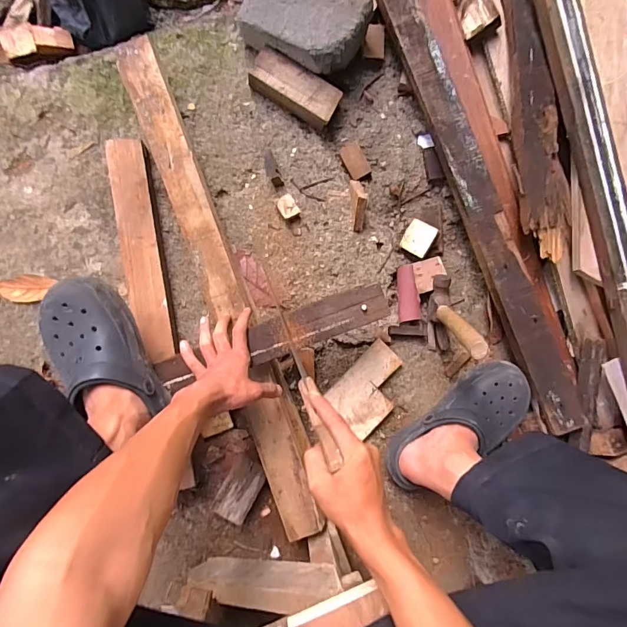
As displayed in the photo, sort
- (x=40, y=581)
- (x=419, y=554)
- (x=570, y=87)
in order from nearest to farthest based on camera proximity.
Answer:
1. (x=40, y=581)
2. (x=570, y=87)
3. (x=419, y=554)

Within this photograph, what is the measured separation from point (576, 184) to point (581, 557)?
1.801 ft

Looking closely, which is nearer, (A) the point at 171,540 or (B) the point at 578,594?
(B) the point at 578,594

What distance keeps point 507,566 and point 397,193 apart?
0.693m

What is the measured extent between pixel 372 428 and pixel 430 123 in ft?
1.733

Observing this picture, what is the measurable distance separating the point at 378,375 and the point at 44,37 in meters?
0.832

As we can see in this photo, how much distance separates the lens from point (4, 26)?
71.9 centimetres

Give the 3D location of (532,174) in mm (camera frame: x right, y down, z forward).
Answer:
(353, -225, 657)

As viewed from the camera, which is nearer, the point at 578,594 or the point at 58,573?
the point at 58,573

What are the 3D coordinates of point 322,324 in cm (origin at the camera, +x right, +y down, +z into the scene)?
(1.3, 1.6, 57.9)

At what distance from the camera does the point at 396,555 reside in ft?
1.240

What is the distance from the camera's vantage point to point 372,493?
41.6 centimetres

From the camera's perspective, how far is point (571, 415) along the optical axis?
0.668m

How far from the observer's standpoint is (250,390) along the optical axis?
52.5 centimetres

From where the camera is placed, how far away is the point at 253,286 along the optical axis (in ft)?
2.315

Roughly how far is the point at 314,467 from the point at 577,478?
342 mm

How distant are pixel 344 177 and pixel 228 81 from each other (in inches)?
10.58

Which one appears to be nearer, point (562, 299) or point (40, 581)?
point (40, 581)

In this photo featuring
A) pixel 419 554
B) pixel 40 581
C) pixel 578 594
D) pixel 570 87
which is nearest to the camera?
pixel 40 581

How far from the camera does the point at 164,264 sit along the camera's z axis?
0.698m

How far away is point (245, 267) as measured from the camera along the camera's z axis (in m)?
0.711

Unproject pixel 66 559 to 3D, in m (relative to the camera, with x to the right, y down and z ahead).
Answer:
(-0.153, 0.152, 0.252)

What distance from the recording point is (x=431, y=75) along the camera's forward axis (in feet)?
2.251
